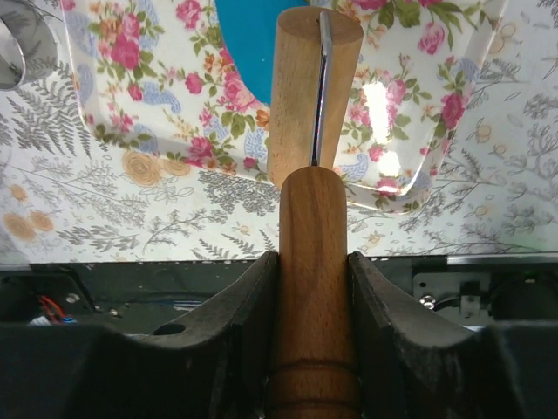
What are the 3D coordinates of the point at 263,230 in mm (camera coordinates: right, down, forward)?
(-14, 20, 378)

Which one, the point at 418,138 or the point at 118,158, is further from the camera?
the point at 118,158

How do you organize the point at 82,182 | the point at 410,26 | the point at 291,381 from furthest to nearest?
the point at 82,182
the point at 410,26
the point at 291,381

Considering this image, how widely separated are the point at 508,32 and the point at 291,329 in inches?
9.68

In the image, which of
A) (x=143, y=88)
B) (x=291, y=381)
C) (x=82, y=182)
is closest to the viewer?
(x=291, y=381)

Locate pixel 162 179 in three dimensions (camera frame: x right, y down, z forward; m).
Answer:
(-0.113, -0.029, 0.382)

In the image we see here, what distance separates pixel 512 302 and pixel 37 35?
1.477 feet

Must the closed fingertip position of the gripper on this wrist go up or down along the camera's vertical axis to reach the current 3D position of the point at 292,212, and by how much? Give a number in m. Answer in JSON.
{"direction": "up", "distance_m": 0.019}

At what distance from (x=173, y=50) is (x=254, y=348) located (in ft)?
0.894

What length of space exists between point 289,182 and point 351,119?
16.3 cm

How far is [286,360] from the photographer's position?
0.336 feet

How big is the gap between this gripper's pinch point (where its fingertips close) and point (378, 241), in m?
0.213

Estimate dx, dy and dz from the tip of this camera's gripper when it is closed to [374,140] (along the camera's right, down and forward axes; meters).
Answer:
(0.063, -0.075, 0.149)

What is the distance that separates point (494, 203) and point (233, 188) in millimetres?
231

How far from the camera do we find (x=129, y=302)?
49.6cm

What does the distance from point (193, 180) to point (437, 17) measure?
0.815ft

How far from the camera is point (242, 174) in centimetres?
33.7

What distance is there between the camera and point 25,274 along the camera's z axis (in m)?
0.520

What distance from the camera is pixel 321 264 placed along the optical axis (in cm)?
12.2

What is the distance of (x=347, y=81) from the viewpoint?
0.179 m

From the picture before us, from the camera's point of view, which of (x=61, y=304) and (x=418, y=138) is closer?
(x=418, y=138)

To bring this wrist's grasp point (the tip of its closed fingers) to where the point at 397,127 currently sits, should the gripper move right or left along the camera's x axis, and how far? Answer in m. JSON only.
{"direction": "right", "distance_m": 0.078}

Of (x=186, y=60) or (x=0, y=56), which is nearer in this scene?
(x=186, y=60)

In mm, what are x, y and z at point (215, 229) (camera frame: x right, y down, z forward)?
(-64, 20, 395)

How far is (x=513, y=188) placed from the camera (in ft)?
0.930

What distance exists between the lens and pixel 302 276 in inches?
4.71

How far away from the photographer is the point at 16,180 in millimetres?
442
